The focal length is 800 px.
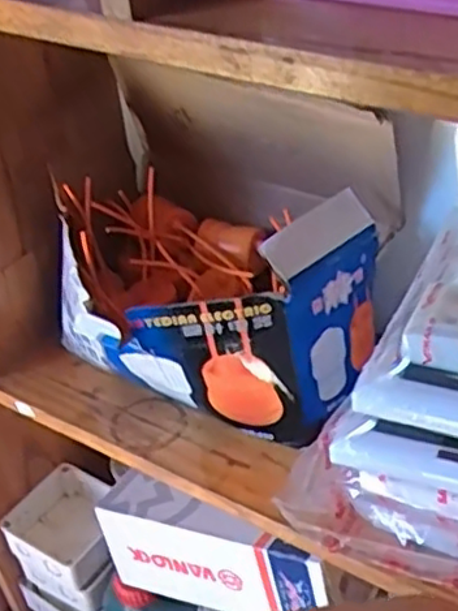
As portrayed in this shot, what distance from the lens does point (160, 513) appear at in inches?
27.66

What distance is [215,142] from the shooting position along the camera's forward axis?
0.598 meters

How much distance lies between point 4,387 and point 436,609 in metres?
0.425

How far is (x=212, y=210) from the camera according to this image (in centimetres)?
65.8

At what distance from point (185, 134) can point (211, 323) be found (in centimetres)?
18.2

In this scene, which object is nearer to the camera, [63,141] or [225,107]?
[225,107]

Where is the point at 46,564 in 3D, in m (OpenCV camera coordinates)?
(-0.198, 0.281, 0.850)

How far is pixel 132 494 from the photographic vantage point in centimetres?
73.3

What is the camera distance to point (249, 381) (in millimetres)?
520

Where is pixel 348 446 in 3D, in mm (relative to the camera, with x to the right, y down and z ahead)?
(63, 75, 416)

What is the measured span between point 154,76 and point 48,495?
0.552 metres

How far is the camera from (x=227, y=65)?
1.077 feet

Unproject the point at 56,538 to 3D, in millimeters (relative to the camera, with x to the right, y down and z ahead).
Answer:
(-201, 273, 918)

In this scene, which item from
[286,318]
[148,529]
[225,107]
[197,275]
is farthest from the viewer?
[148,529]

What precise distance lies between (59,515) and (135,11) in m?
0.711

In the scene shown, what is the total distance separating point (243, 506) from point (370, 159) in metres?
0.243

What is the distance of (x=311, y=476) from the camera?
0.452 m

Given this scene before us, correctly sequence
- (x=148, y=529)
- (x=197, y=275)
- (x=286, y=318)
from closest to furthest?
(x=286, y=318) → (x=197, y=275) → (x=148, y=529)

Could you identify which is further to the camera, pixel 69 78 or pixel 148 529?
pixel 148 529

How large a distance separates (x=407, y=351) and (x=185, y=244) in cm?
29.3

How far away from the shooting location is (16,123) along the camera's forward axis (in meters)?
0.609

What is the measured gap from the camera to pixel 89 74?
1.863ft

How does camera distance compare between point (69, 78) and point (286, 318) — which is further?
point (69, 78)
